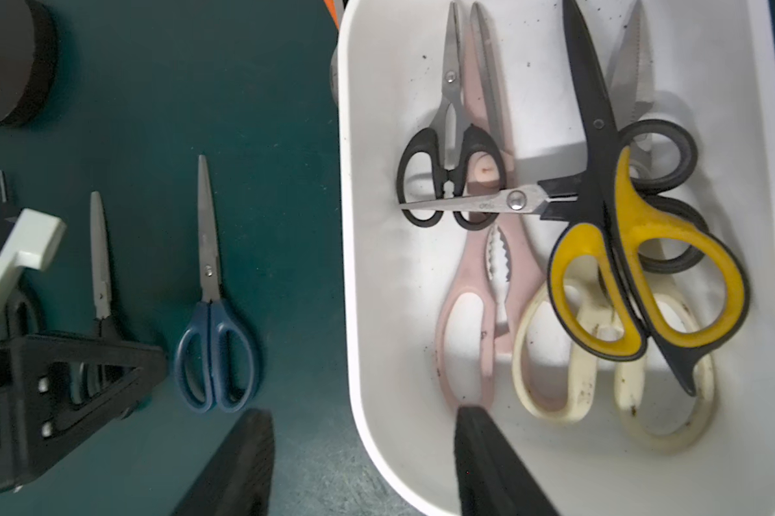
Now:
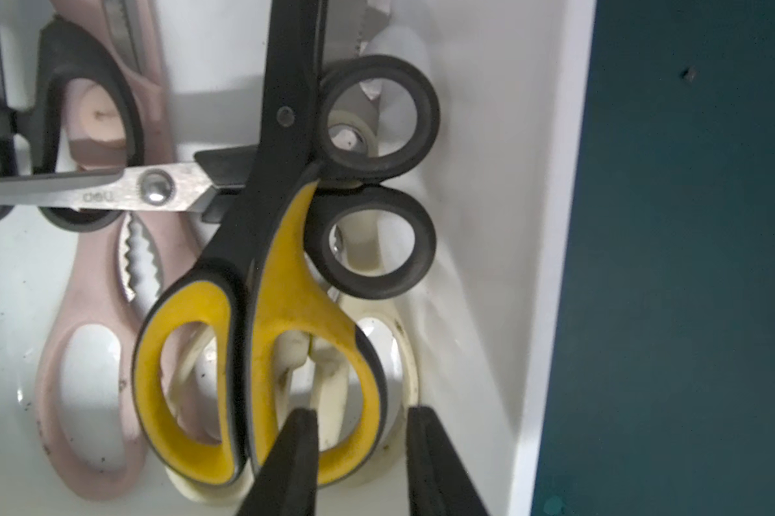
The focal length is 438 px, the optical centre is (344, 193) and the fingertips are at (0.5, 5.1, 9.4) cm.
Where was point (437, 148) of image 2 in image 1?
[699, 171]
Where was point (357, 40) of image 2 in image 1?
[632, 116]
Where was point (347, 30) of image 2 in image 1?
[624, 113]
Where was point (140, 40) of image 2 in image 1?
[503, 134]
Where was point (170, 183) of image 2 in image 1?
[524, 197]
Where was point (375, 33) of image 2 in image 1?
[643, 112]
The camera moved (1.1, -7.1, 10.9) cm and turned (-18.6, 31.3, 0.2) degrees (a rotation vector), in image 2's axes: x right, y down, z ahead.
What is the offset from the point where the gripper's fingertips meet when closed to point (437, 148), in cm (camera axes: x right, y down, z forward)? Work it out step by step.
Match in image 1: (699, 171)
Lens distortion: small
Corrected for the turn = (699, 171) rotated by (18.6, -31.3, -0.2) degrees = (412, 39)
Disparity in y = 39 − 148 = -109 px
Pixels from centre = 39 − 193 = -154 px
Depth = (focal length × move down − pixels from centre × move ahead) ÷ disparity = (438 × (-7.1) − (-154) × 10.9) ÷ (-109) = (-3109.8 − (-1678.6)) ÷ (-109) = -1431.2 ÷ (-109) = 13.1 cm
Right of the camera = (x − centre x) × depth ÷ focal length = (437 − 344) × 13.1 ÷ 438 = 2.8 cm
Down from the camera = (y − centre y) × depth ÷ focal length = (148 − 193) × 13.1 ÷ 438 = -1.3 cm
From the fingertips = (right, down, depth) − fingertips = (2.8, -1.3, 13.1) − (0.5, 5.1, 9.4) = (2.3, -6.4, 3.7) cm
Is that point where the fingertips would close? no
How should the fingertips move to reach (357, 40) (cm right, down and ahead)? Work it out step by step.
Match in image 1: (632, 116)
Lens distortion: small
Corrected for the turn = (632, 116) rotated by (18.6, -31.3, -0.2) degrees = (371, -20)
Disparity in y = -20 − 40 = -60 px
Pixels from centre = -20 − 193 = -213 px
Depth = (focal length × move down − pixels from centre × move ahead) ÷ disparity = (438 × (-7.1) − (-213) × 10.9) ÷ (-60) = (-3109.8 − (-2321.7)) ÷ (-60) = -788.1 ÷ (-60) = 13.1 cm
Right of the camera ≈ 0.4 cm
Down from the camera ≈ -4.3 cm
From the fingertips = (right, down, depth) − fingertips = (0.4, -4.3, 13.1) − (0.5, 5.1, 9.4) = (-0.1, -9.4, 3.7) cm
Is that point where the fingertips would close? no
